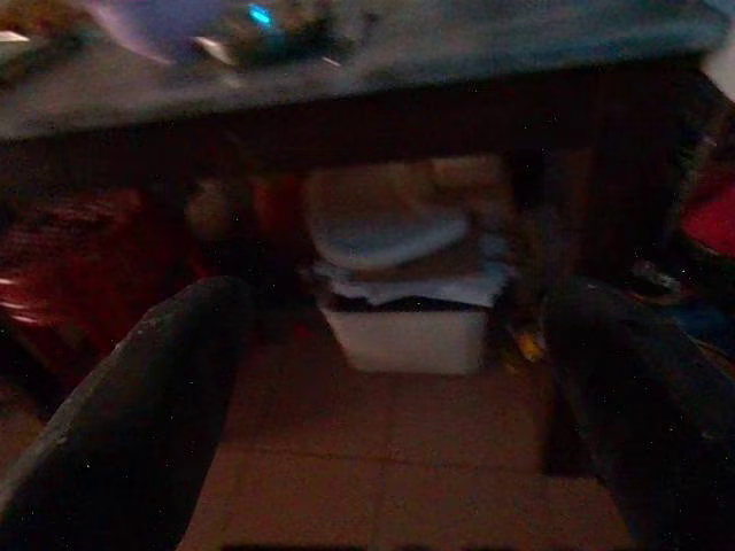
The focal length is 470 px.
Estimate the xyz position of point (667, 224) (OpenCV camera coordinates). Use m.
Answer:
(0.509, -0.091, 0.799)

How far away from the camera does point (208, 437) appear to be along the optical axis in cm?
7.8

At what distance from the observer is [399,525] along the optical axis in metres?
0.767

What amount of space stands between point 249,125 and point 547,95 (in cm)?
24.1

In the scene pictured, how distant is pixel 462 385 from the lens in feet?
3.032

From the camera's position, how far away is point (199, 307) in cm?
8.1

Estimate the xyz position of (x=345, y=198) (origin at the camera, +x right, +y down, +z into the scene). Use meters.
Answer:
(-0.054, -0.165, 0.978)

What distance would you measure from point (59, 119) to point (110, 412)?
46.5cm

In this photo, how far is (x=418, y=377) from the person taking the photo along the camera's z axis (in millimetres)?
948

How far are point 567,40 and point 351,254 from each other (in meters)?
0.571

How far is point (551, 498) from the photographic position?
0.763 metres

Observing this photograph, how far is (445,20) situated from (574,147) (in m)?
0.164

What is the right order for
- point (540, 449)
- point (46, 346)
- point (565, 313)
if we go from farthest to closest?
point (46, 346)
point (540, 449)
point (565, 313)

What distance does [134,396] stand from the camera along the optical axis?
62mm

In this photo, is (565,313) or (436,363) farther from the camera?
(436,363)

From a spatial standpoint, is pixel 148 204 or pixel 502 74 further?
pixel 148 204

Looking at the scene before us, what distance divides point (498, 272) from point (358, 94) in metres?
0.550

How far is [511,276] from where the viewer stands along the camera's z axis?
840mm

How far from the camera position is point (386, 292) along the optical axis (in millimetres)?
857

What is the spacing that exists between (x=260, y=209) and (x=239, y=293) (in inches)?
37.20

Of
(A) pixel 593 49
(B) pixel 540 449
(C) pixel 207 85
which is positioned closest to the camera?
(A) pixel 593 49

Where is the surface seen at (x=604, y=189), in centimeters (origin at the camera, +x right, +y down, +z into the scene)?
(20.6, -7.7, 41.2)

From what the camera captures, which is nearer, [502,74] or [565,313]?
[565,313]
